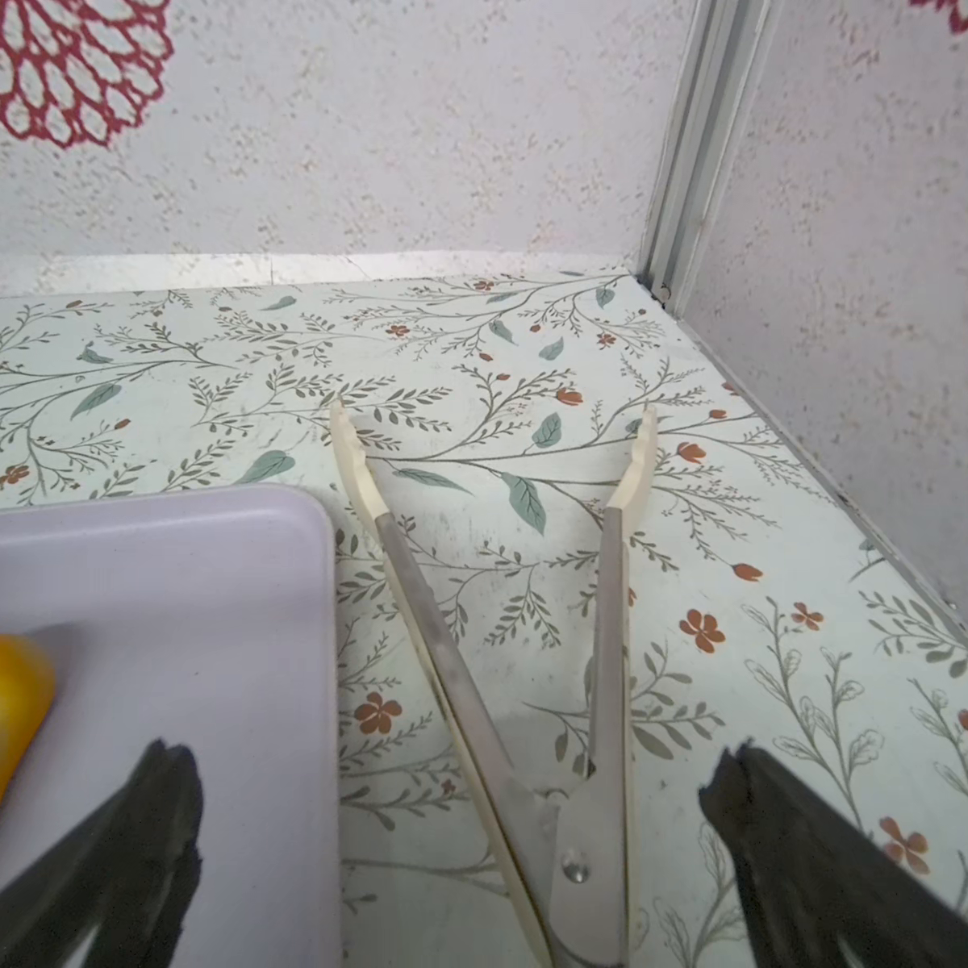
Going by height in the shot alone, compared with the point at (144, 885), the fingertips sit higher.
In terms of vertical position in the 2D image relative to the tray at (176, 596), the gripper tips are further down.
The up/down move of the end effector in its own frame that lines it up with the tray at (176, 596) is 48 millimeters down.
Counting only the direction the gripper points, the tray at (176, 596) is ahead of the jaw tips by 108 millimeters.
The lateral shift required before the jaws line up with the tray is 112 millimeters to the left.
